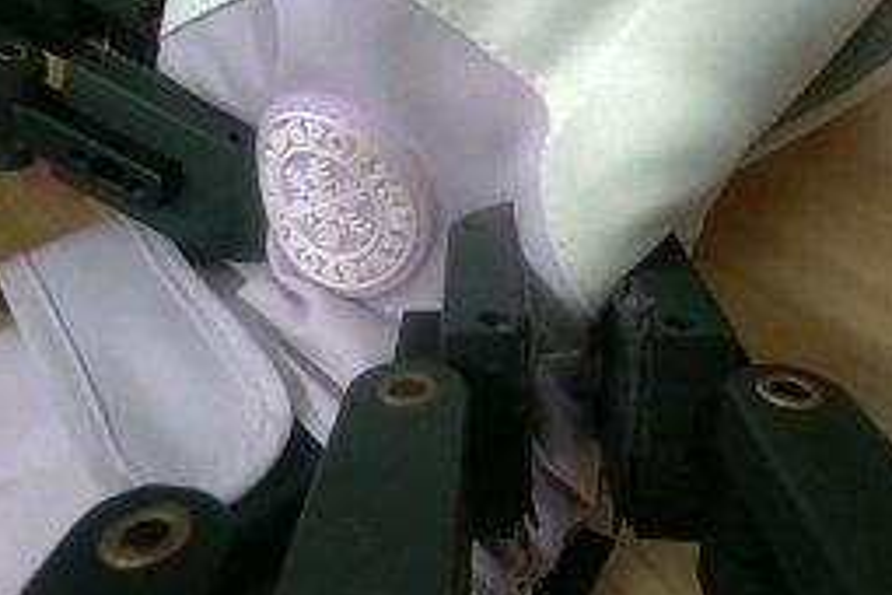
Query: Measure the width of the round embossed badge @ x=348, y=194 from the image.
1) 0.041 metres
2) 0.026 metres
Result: 2
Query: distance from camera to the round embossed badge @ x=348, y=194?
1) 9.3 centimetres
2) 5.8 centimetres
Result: 1
